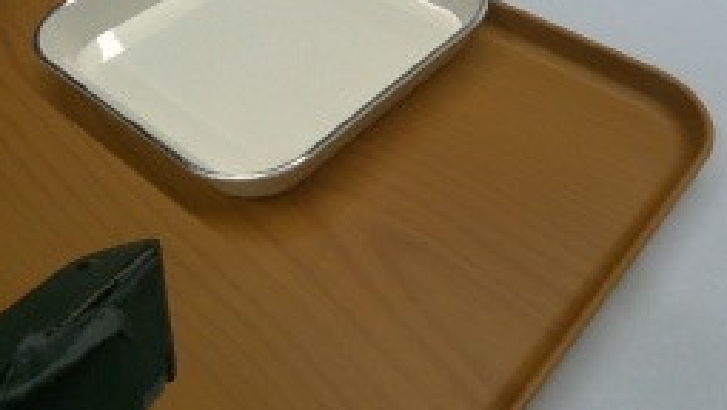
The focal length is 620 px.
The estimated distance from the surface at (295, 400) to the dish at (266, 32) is 17 centimeters.
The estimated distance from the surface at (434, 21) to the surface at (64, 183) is 17 centimeters.
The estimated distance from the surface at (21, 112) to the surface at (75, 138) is 3 centimeters.
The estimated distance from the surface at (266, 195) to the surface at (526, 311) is 10 centimeters.
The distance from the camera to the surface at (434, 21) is 28 centimeters.
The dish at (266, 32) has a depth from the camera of 29 centimeters.
